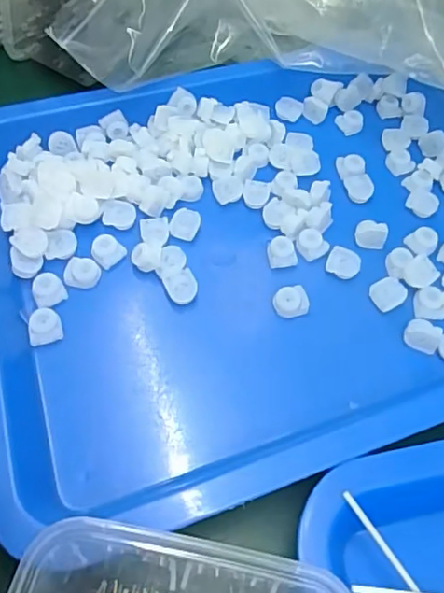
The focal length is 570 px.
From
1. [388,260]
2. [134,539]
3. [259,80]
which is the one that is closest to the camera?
[134,539]

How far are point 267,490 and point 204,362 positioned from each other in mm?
79

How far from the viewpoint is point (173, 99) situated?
0.36 metres

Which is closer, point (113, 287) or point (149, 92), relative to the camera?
point (113, 287)

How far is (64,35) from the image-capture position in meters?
0.34

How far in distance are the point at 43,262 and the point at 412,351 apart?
0.21 meters

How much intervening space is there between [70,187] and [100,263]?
5.1 cm

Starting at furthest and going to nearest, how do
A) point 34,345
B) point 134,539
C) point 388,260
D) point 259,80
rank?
point 259,80, point 388,260, point 34,345, point 134,539

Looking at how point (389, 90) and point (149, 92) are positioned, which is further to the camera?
point (389, 90)

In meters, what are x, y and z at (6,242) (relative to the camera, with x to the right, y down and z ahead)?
(-0.120, -0.032, 0.323)

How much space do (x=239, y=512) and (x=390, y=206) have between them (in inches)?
8.26

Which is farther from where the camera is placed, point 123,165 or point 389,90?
point 389,90

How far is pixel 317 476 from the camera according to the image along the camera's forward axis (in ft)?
0.83

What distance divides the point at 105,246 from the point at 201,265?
0.06 m

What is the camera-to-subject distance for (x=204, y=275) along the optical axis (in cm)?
33.3

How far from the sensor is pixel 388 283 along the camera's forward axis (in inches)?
12.77

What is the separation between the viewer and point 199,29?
410 mm

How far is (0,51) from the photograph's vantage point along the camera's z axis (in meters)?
0.42

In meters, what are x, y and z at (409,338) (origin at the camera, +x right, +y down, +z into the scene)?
(0.101, 0.021, 0.312)

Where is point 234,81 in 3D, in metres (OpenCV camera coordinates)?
(0.009, -0.149, 0.380)

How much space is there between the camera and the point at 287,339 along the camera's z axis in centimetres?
31.7

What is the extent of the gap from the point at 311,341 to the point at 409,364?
0.05 meters

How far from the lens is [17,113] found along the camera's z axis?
0.35 m
